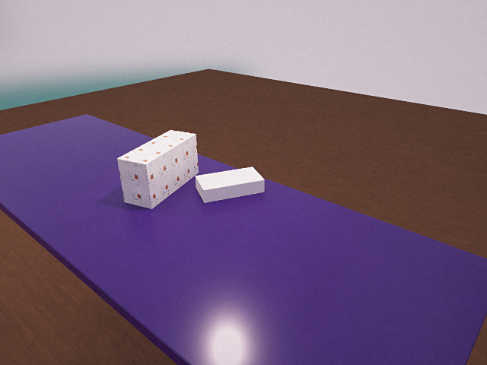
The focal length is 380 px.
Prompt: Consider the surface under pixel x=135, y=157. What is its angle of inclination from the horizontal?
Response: 0°.

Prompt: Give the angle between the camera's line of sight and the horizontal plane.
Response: 27°.

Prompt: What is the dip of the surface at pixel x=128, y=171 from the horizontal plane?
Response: 90°.

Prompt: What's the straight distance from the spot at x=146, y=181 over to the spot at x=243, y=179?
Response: 270 millimeters.

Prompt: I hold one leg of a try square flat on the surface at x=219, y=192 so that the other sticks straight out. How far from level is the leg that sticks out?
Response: 1°.

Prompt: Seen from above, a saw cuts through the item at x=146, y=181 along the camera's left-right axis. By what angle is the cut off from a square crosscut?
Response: 24°.

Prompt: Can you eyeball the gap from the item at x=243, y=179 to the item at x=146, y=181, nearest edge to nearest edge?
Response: 47 millimeters.

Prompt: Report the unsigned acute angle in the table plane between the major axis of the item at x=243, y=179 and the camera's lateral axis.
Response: 20°.

